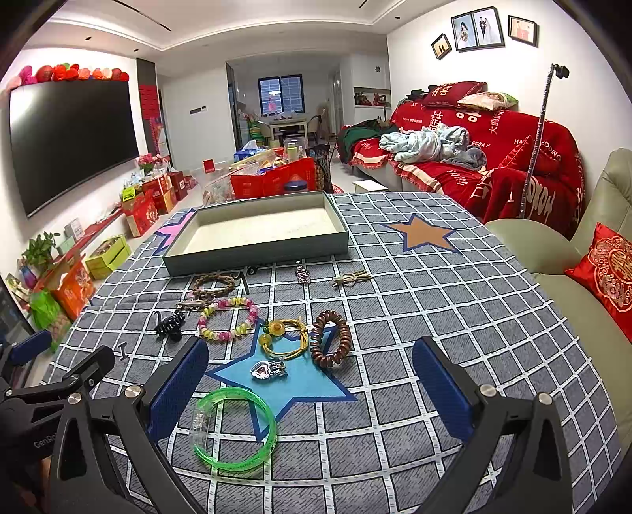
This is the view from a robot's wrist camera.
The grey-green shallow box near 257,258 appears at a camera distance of 35 centimeters.
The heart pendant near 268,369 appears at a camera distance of 21 centimeters.
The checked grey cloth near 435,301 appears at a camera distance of 27 centimeters.
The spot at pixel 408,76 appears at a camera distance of 229 centimeters.
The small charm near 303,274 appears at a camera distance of 32 centimeters.
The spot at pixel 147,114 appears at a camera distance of 242 centimeters.
